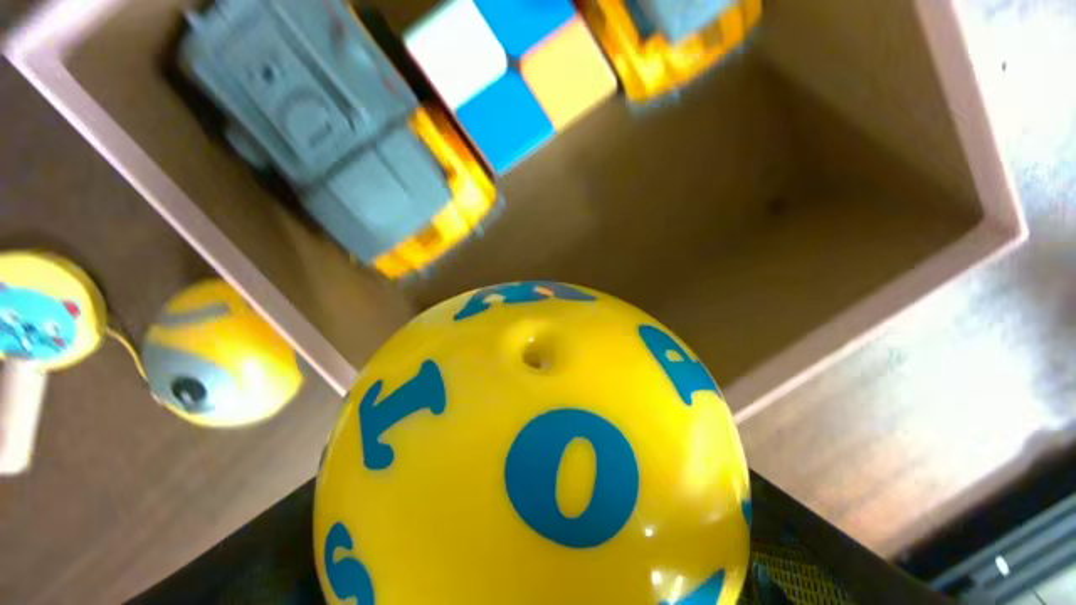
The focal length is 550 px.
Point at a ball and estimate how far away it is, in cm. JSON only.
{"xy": [532, 478], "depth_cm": 6.3}
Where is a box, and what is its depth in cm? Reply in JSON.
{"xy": [770, 204], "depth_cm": 24.9}
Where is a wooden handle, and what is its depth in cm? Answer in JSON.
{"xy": [31, 378], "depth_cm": 23.3}
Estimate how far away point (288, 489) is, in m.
0.282
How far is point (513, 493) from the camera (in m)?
0.062
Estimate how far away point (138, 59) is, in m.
0.141
